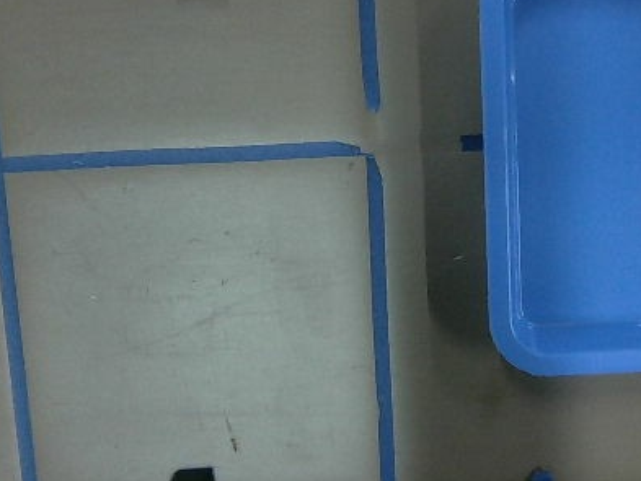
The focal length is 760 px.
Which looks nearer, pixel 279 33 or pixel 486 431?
pixel 279 33

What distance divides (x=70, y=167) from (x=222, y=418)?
19.1cm

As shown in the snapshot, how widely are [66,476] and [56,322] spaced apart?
4.23 inches

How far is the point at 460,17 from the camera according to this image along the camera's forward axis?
0.461 meters

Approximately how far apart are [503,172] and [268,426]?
9.09 inches

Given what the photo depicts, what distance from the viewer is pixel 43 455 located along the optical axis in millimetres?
534

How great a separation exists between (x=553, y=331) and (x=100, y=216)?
0.302 m

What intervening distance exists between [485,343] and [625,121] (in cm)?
17.0

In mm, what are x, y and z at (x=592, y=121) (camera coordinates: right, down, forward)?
(172, -75, 464)

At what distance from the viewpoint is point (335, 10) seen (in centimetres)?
46.7

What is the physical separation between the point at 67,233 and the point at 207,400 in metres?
0.142

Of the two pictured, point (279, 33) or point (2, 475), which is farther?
point (2, 475)

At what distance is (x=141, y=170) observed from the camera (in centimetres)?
49.4

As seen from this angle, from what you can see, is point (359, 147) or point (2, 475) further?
point (2, 475)

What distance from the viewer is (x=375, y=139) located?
0.478m

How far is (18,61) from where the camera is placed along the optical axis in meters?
0.488

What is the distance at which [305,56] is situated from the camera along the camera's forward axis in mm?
473

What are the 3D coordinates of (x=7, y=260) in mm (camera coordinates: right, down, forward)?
(-201, 12, 511)

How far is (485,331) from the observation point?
0.495 meters

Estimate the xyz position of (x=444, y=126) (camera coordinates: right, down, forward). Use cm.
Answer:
(7.9, -7.3, 47.3)

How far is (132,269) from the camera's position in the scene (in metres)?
0.506
